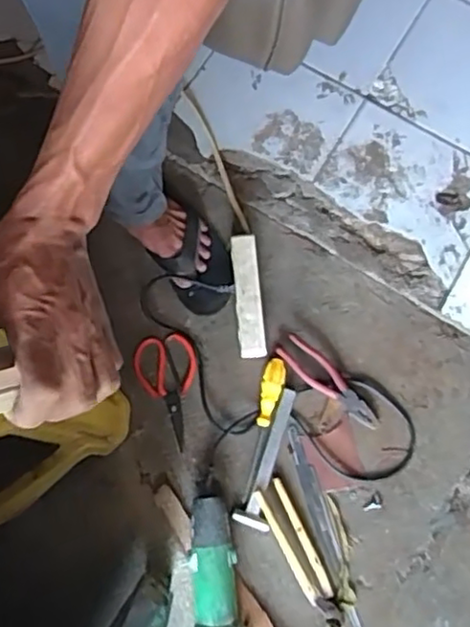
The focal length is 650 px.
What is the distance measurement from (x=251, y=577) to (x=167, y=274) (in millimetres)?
482

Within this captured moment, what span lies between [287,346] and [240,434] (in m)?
0.159

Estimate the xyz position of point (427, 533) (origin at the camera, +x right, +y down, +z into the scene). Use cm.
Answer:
(29.2, 33.2, 103.8)

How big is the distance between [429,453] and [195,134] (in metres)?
0.662

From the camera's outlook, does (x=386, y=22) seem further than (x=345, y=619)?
Yes

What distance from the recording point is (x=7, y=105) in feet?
3.818

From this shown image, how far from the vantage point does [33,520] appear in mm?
1059

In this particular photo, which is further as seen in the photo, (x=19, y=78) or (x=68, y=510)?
(x=19, y=78)

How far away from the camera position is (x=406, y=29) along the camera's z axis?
1.209 metres

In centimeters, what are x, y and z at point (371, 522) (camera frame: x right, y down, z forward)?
(20.8, 31.6, 103.7)

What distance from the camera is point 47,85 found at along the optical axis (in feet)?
3.870

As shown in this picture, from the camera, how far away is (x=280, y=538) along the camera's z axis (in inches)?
39.82

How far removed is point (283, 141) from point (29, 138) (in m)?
0.473

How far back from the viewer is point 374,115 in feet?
3.811

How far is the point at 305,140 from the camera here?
3.758 ft

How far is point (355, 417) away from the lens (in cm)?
105.7

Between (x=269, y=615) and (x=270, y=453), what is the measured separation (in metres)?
0.225

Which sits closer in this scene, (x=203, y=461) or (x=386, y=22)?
(x=203, y=461)

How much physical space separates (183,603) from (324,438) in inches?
12.61

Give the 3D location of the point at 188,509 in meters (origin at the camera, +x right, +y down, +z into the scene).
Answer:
(-0.072, 0.296, 1.018)

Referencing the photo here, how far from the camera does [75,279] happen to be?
0.419 meters
